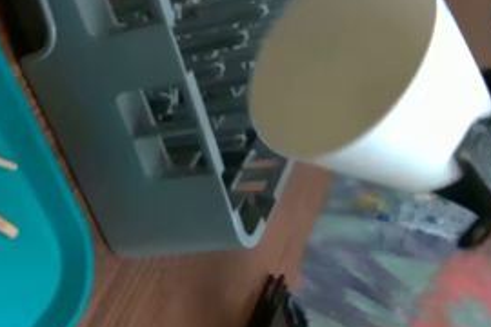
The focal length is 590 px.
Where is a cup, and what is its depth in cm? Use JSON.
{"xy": [368, 89], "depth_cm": 20.4}
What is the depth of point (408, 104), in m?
0.199
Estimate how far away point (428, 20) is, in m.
0.194
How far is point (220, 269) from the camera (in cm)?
59.1
